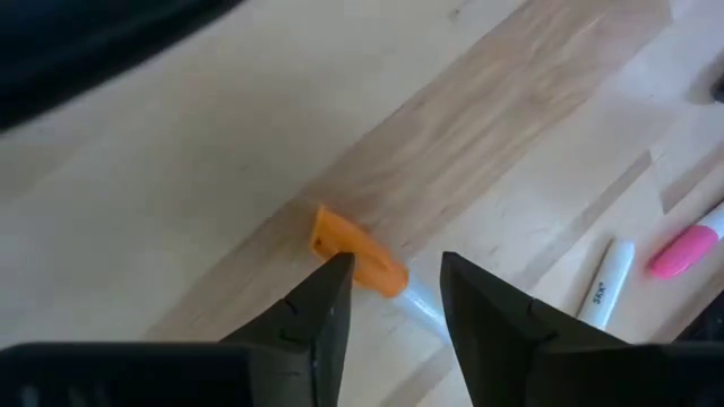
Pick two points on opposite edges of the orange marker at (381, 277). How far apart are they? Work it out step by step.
Actual span ≈ 1.2 cm
Edge pixels: (373, 290), (394, 259)
Apparent span = sqrt((394 - 373)^2 + (290 - 259)^2) = 37 px
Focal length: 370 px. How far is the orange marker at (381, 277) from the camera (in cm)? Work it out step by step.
Distance = focal length * actual span / apparent span = 370 * 1.2 / 37 = 12.0 cm
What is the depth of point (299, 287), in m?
0.080
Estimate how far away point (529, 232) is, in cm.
14.8
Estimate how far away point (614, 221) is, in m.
0.167
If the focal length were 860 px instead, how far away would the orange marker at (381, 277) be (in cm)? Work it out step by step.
Distance = focal length * actual span / apparent span = 860 * 1.2 / 37 = 27.9 cm
